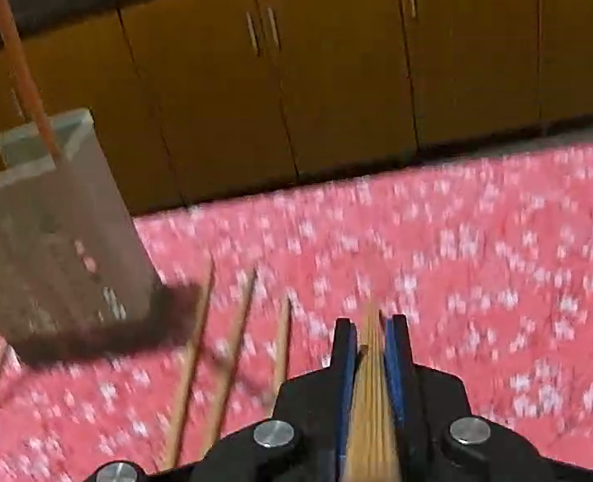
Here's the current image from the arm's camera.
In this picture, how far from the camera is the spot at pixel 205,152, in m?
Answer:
1.500 m
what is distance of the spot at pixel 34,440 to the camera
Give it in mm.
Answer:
277 mm
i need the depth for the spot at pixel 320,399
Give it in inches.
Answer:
3.6 in
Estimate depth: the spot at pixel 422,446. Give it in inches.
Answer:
3.1 in
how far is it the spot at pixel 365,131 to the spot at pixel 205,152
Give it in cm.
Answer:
48.3 cm
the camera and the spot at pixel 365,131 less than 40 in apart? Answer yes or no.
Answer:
no
